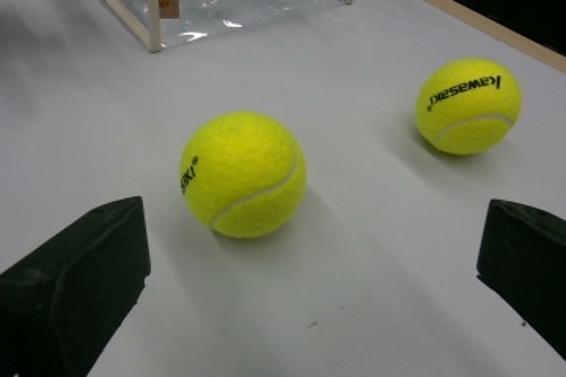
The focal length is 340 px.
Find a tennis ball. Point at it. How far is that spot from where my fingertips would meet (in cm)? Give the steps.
Where the fingertips would meet: pixel (311, 208), depth ≈ 11.2 cm
Tennis ball: pixel (241, 170), depth ≈ 14.9 cm
Forward = object depth - fingertip depth = 14.9 - 11.2 = 3.7 cm
Right of the fingertips ≈ -2.7 cm
Down from the fingertips ≈ -1.4 cm
Distance = √(forward² + right² + down²) = √(3.7² + (-2.7)² + (-1.4)²) = 4.8 cm
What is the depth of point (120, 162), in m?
0.222
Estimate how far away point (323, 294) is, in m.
0.180
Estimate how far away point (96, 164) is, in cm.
22.0
